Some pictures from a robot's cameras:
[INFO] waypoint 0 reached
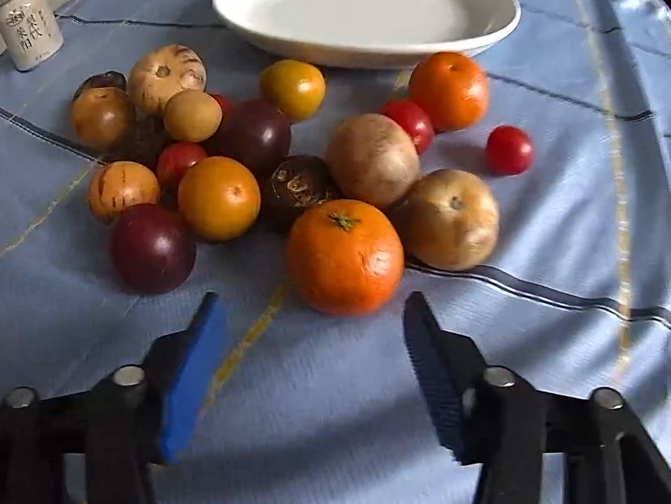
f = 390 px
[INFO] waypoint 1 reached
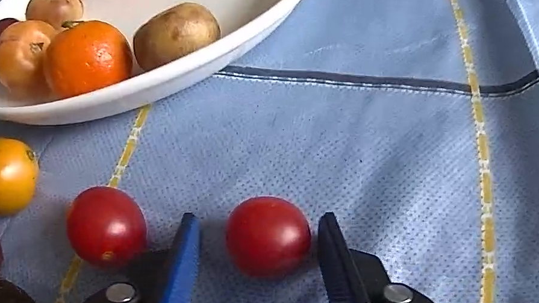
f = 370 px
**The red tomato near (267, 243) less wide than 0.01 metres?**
no

